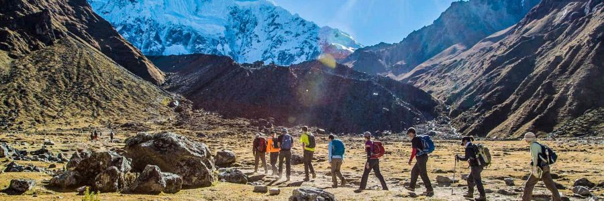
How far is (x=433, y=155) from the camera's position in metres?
49.7

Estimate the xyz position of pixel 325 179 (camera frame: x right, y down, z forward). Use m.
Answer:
(1.35, 4.52, 22.44)

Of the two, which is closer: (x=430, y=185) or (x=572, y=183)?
(x=430, y=185)

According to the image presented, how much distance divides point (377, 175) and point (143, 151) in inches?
411

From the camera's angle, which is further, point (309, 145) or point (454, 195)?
point (309, 145)

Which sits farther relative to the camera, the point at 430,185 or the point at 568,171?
the point at 568,171

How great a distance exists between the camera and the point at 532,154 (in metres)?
13.1

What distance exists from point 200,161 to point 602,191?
18.3 m

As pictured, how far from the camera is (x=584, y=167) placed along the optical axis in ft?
101

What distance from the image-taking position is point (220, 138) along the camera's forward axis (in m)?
78.8

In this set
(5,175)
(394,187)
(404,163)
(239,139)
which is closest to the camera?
(5,175)

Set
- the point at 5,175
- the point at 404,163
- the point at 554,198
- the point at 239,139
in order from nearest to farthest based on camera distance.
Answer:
the point at 554,198 → the point at 5,175 → the point at 404,163 → the point at 239,139

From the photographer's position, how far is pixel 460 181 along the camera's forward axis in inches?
873

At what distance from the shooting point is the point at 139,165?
17391 millimetres

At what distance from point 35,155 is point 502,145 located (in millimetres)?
79176

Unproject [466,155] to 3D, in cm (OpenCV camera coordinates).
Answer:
(638, 212, 1528)

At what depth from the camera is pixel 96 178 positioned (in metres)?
13.5

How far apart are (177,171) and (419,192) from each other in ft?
33.8

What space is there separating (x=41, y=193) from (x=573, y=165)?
125 feet

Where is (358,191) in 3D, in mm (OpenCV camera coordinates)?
(2372, 3849, 16703)

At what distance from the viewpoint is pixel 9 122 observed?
7900cm

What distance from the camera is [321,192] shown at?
1258 cm

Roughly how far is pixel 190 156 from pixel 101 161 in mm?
3543
